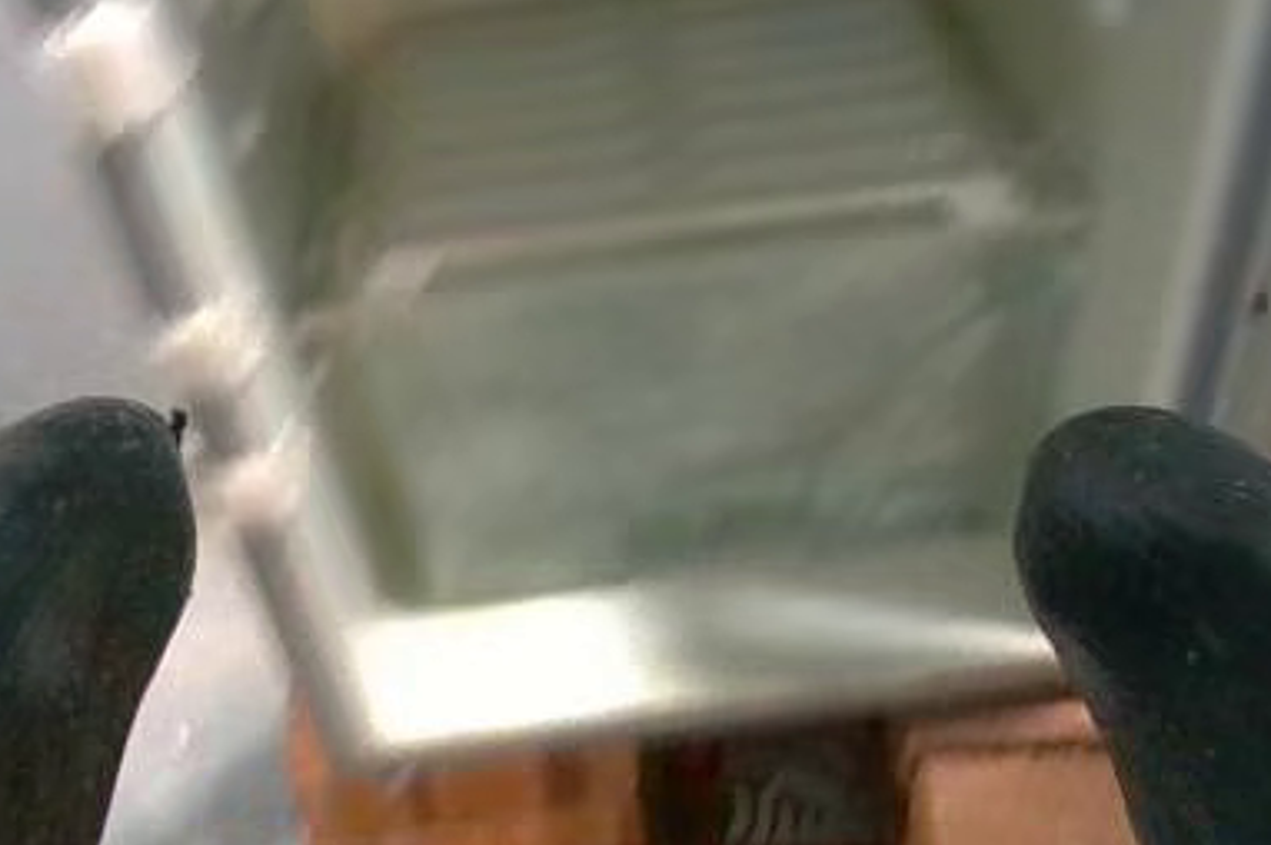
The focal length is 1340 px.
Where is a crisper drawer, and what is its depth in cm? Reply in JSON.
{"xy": [667, 407], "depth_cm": 70.5}
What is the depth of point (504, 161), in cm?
68.7
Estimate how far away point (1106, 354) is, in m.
0.641
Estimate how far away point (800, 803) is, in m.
0.924
